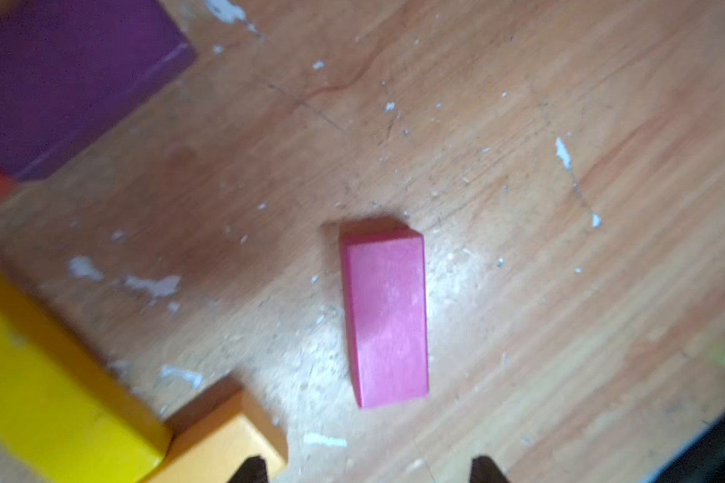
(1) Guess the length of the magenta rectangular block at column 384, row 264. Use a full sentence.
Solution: The physical length of the magenta rectangular block at column 384, row 264 comes to roughly 0.060 meters.
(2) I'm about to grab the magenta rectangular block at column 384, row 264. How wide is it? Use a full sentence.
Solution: The span of the magenta rectangular block at column 384, row 264 from edge to edge is 0.028 meters.
